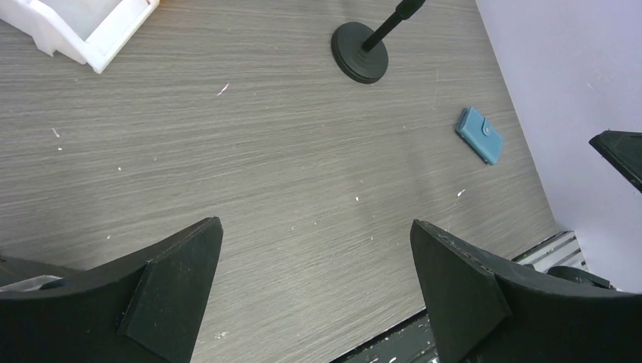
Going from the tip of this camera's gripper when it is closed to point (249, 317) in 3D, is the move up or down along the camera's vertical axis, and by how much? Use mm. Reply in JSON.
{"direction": "down", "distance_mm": 137}

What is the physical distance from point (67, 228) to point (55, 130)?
10.1 cm

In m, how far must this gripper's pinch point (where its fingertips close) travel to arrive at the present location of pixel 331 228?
0.310

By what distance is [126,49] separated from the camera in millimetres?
380

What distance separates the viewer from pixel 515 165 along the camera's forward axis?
0.709m

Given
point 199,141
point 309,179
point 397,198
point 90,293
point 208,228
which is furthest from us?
point 397,198

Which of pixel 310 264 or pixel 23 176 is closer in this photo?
pixel 23 176

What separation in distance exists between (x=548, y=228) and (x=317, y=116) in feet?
1.938

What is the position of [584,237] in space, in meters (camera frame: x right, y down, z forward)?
(0.603, 0.127, 0.742)

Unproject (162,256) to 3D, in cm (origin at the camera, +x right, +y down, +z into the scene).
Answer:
(-4.6, 2.2, 9.5)

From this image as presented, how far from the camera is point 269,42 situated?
479 mm

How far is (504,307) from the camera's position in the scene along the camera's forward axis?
7.4cm

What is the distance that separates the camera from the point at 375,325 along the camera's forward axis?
45.2 centimetres

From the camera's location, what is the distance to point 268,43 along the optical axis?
0.478m

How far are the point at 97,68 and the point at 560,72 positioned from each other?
33.35 inches

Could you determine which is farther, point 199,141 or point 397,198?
point 397,198

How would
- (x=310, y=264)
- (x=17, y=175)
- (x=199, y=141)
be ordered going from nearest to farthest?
(x=17, y=175)
(x=199, y=141)
(x=310, y=264)

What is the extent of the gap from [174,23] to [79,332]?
1.470 ft

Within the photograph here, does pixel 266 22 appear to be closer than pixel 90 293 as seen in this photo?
No

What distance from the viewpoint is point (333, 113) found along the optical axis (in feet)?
1.653

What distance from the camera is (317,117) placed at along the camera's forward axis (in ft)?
1.604

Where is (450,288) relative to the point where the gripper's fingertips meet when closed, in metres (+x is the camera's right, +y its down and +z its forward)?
(0.045, 0.016, -0.045)

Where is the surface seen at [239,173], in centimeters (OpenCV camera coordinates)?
(-10.2, -1.1, 41.1)

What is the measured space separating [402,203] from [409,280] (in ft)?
0.389

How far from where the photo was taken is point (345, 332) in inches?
16.89

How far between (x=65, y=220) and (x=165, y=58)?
21.5 cm

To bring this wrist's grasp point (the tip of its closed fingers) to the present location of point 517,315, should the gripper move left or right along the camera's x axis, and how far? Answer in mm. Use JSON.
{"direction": "right", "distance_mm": 46}
